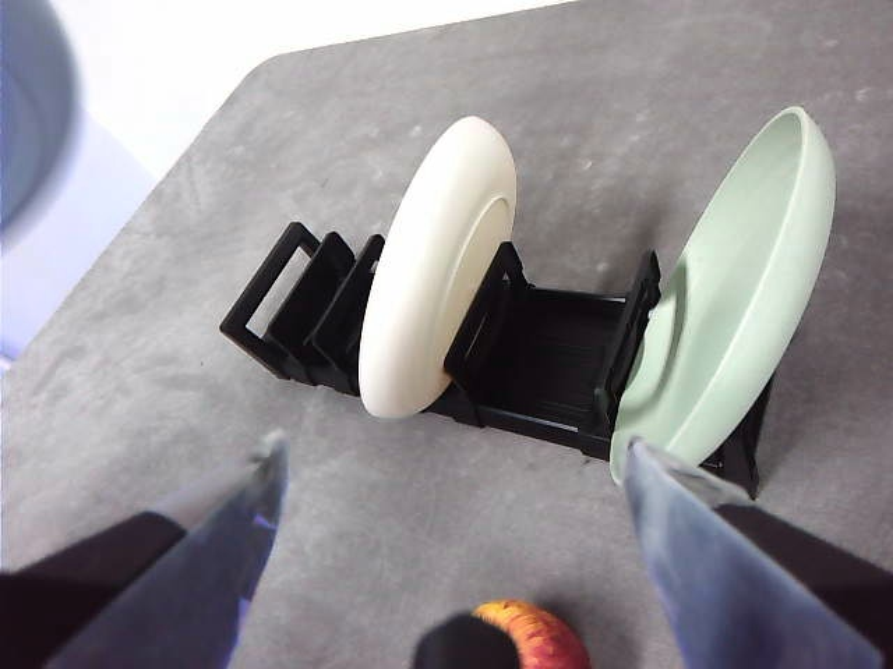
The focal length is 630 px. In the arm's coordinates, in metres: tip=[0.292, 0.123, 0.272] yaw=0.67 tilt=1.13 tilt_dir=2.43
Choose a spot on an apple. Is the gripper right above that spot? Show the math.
Apple: at (539, 630)
Spot straight below the gripper: below the picture
Gap right in the picture: about -0.036 m
Gap up in the picture: about 0.024 m
Picture right, in the arm's axes = (cos(yaw), sin(yaw)) = (cos(0.67), sin(0.67)) = (0.784, 0.621)
Picture up, in the arm's axes = (-sin(yaw), cos(yaw)) = (-0.621, 0.784)
Move = gap right * picture right + gap up * picture up = -0.036 * (0.784, 0.621) + 0.024 * (-0.621, 0.784) = (-0.043, -0.004) m
New position = tip + move = (0.292, 0.123) + (-0.043, -0.004) = (0.249, 0.119) m
Length of the move = sqrt((-0.043)^2 + (-0.004)^2) = 0.043 m
Lined up (within 0.02 m)? 0.043 >= 0.02, so no
